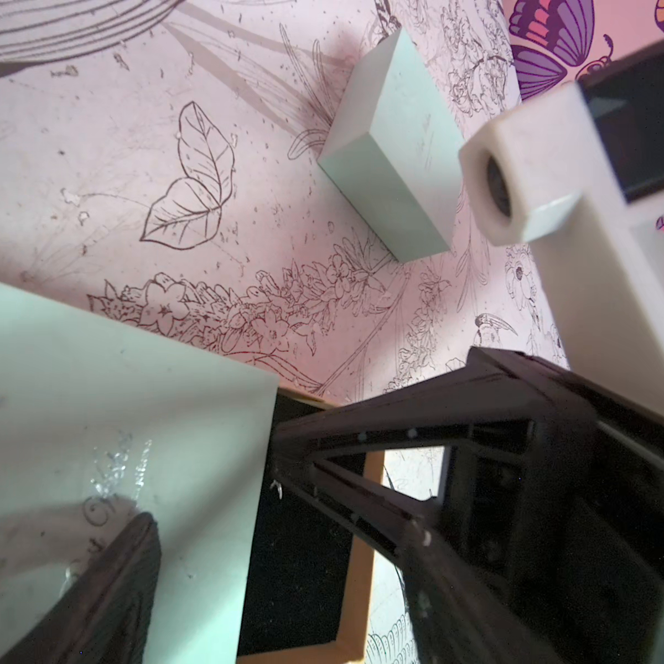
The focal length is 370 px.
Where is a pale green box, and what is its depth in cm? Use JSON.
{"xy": [394, 141], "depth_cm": 20.0}
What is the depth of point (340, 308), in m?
0.213
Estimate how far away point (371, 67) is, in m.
0.223
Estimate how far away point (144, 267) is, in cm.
14.0
